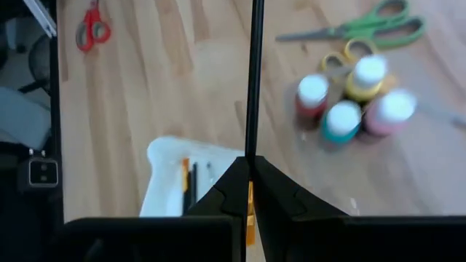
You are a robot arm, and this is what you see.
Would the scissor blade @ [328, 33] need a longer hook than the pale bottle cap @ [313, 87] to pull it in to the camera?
yes
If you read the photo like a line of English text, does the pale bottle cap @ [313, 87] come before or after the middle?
after
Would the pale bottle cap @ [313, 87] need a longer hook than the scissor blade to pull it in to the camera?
no
